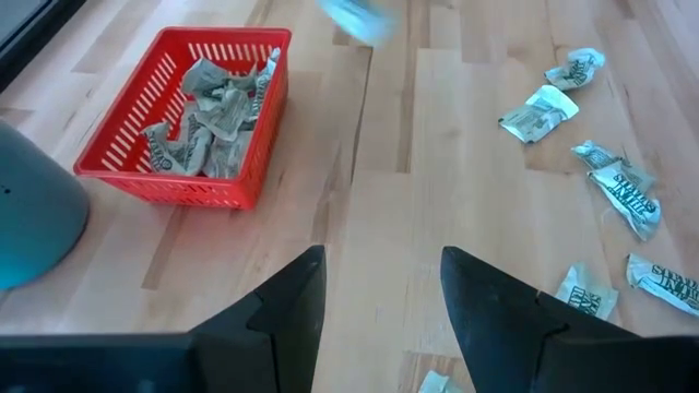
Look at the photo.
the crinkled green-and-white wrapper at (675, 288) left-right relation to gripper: Right.
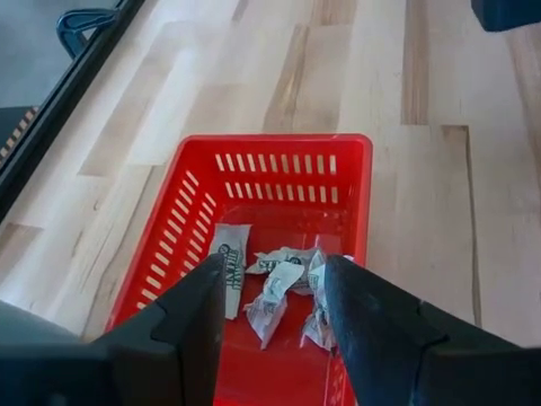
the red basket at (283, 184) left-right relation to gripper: Right.
